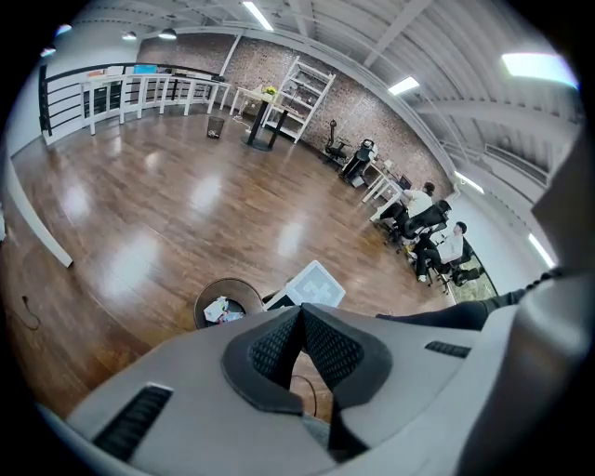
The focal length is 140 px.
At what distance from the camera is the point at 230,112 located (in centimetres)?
256.7

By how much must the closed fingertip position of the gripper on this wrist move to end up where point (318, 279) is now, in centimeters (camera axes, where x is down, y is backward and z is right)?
(0.5, -6.9, 1.7)

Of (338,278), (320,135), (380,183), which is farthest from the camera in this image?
(320,135)

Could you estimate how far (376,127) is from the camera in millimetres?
2979

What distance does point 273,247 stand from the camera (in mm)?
979

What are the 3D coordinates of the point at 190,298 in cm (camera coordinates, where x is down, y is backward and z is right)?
(30.7, -54.0, -52.3)

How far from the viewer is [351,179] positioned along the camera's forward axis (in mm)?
3155

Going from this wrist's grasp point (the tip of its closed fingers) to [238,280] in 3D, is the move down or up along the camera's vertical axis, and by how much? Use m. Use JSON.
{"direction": "down", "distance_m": 0.112}

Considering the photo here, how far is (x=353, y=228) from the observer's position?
1776 mm

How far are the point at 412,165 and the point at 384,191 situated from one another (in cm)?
128.4

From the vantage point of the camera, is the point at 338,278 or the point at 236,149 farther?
the point at 236,149

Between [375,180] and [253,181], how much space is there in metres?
3.72

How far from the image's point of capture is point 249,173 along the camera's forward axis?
1.40 m

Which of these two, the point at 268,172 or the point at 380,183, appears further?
the point at 380,183

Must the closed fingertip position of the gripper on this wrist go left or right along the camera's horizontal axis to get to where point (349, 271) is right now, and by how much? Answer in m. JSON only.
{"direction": "right", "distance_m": 0.446}

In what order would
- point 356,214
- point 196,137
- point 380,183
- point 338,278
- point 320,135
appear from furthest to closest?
1. point 320,135
2. point 380,183
3. point 356,214
4. point 196,137
5. point 338,278

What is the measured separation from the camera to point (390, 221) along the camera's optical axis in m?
2.37

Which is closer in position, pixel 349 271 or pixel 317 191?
pixel 349 271

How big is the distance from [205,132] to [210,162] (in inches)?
36.87

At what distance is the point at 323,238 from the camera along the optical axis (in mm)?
1319

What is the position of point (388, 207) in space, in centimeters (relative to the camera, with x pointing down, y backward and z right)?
(-46.1, -211.5, 149.6)

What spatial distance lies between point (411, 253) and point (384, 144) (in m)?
3.07

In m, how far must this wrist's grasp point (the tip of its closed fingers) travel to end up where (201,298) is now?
0.47

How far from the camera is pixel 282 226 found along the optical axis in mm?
1148

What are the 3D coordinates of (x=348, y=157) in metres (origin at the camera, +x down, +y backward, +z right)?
(-2.175, -3.527, 1.370)

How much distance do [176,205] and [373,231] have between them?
2.38 meters

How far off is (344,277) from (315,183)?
1471 mm
